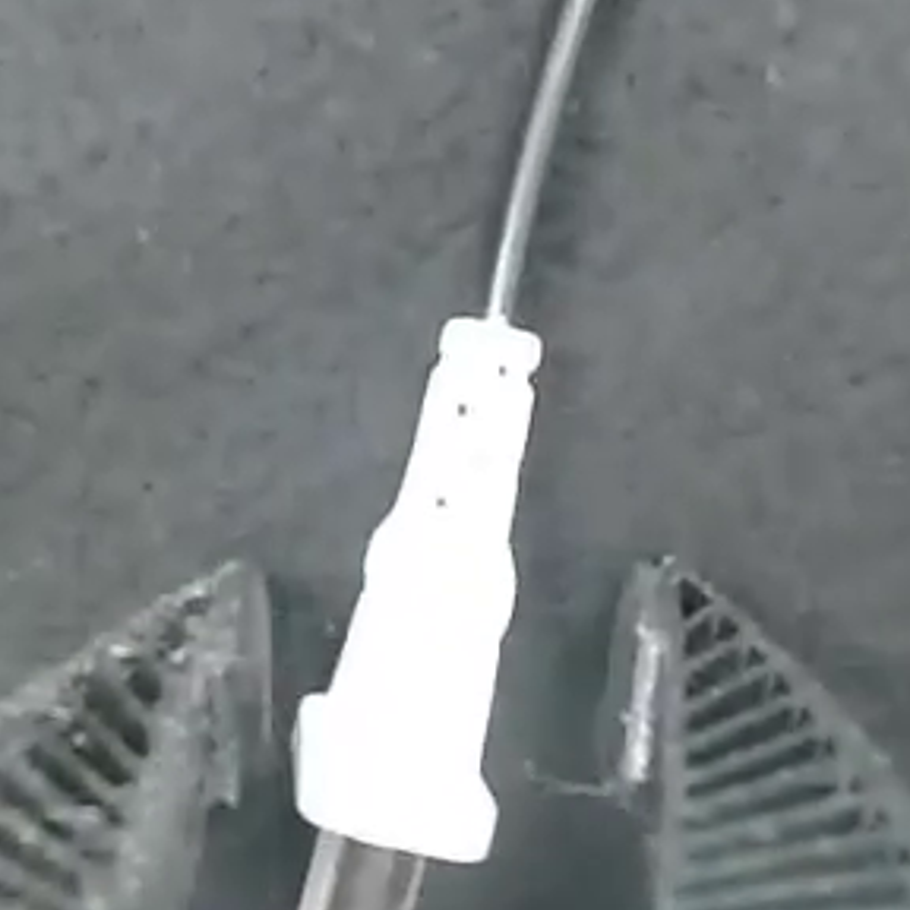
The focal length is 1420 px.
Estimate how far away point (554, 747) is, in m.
0.132
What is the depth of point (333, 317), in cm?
13.2
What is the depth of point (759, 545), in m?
0.130
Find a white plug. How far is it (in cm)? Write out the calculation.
Position in the image: (390, 744)
Edge pixels: (389, 848), (434, 370)
Size in pixels = √((434 − 389)² + (848 − 370)²) = 480 px
Actual size ≈ 4.2 cm
Distance from the camera = focal length × actual size / size in pixels = 1420 × 4.2 / 480 = 12.4 cm
